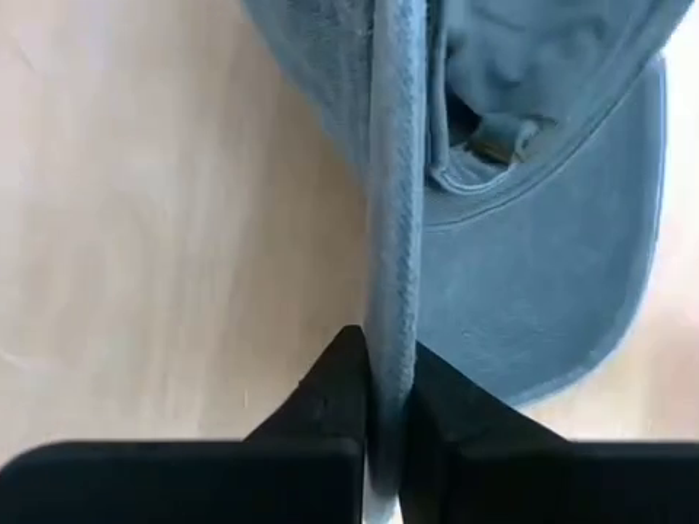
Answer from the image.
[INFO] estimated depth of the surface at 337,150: 17.5 cm.
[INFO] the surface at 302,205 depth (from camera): 17.3 cm.
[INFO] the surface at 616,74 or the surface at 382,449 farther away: The surface at 616,74.
